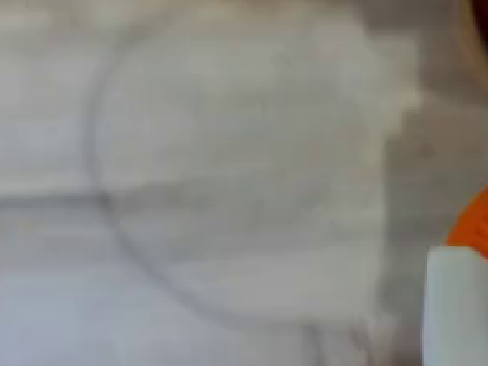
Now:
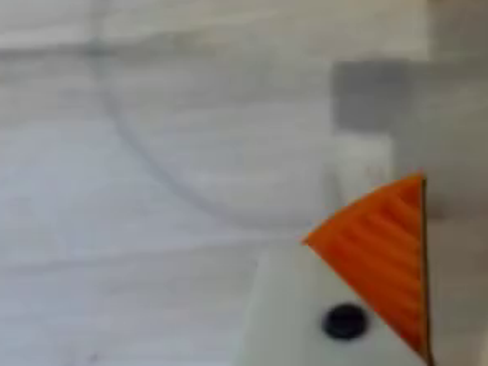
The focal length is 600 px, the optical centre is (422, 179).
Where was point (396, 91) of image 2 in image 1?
[382, 243]
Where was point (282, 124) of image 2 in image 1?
[267, 274]
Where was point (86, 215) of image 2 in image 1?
[58, 362]
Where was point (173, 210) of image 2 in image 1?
[149, 359]
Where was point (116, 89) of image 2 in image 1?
[102, 237]
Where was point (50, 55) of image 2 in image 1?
[39, 203]
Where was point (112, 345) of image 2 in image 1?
out of view
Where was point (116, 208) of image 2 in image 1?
[89, 356]
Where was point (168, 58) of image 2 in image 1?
[157, 208]
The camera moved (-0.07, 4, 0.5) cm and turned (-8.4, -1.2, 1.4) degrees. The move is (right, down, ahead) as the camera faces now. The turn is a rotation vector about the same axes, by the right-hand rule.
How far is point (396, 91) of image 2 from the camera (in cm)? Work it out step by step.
Same point in image 1: (382, 243)
Lens distortion: small
Without the rotation = (382, 243) rotated by (8.4, 1.2, -1.4) degrees = (395, 156)
Shift in y = 156 - 91 = 65 px
Pixels from centre = 156 - 179 = -23 px
Depth = (focal length * move down - pixels from centre * move ahead) / shift = (600 * 4 - (-23) * 0.5) / 65 = (2400 - (-11.5)) / 65 = 2411.5 / 65 = 37.1 cm
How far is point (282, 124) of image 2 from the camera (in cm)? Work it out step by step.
Same point in image 1: (267, 274)
Lens distortion: small
Without the rotation = (267, 274) rotated by (8.4, 1.2, -1.4) degrees = (283, 189)
Shift in y = 189 - 124 = 65 px
Pixels from centre = 189 - 179 = 10 px
Depth = (focal length * move down - pixels from centre * move ahead) / shift = (600 * 4 - 10 * 0.5) / 65 = (2400 - 5) / 65 = 2395 / 65 = 36.8 cm
